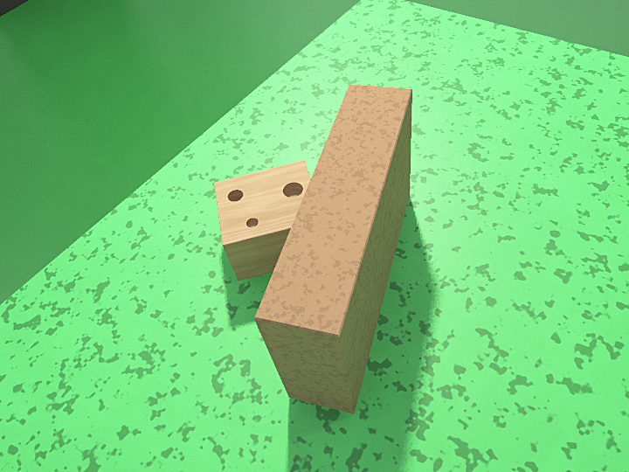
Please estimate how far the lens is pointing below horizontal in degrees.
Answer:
52
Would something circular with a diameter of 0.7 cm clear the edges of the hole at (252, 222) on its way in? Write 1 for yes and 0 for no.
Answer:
1
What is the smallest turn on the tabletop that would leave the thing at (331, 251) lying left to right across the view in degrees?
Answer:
73
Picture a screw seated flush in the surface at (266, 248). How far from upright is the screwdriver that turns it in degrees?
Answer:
90
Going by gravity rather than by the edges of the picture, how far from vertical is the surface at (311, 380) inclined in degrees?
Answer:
0
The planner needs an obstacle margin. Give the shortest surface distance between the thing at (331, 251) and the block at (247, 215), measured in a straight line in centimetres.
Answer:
0.5
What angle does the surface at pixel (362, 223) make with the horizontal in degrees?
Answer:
0
